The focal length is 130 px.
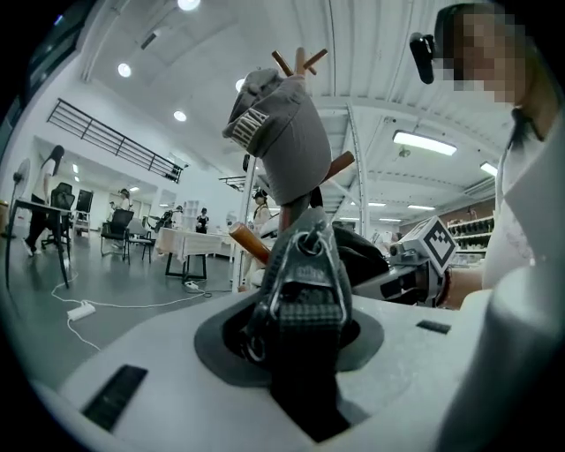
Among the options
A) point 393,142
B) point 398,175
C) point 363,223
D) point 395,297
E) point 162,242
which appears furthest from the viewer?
point 398,175

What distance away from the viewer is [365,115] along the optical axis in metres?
1.435

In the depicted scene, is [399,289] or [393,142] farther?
[393,142]

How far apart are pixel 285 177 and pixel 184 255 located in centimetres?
175.7

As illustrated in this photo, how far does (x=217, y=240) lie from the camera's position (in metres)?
2.011

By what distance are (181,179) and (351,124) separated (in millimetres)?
6249

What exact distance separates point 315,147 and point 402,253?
225 mm

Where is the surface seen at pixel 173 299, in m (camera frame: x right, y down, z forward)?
(-1.234, 0.856, 1.103)

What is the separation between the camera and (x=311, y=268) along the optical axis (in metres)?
0.071

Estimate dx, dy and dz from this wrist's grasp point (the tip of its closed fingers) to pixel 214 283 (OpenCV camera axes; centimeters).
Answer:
(-109.4, 88.9, 170.4)

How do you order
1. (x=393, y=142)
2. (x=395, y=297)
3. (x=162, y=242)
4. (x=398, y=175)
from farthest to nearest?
1. (x=398, y=175)
2. (x=393, y=142)
3. (x=162, y=242)
4. (x=395, y=297)

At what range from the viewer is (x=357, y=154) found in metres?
0.576

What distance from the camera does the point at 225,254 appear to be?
11.878ft

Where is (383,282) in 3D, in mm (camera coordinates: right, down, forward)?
(127, 76, 139)

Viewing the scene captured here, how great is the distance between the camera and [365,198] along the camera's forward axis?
0.534m

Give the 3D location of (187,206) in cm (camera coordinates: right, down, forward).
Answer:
(-350.2, -61.2, 418.1)

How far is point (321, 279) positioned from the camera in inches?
2.66

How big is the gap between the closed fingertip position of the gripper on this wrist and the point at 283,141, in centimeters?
17.3

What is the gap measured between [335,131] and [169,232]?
7.105ft

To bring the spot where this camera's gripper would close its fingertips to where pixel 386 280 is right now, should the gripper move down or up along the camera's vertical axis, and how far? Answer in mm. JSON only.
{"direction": "down", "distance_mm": 21}

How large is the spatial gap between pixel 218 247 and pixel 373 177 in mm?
3792

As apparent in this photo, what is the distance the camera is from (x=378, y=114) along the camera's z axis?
1212 millimetres

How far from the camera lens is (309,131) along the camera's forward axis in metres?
0.160

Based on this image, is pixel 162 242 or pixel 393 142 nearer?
pixel 162 242

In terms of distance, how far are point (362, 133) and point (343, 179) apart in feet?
6.306

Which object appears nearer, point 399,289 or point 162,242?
point 399,289

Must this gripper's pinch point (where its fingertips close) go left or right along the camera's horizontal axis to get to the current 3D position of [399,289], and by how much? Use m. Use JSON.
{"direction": "right", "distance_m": 0.149}
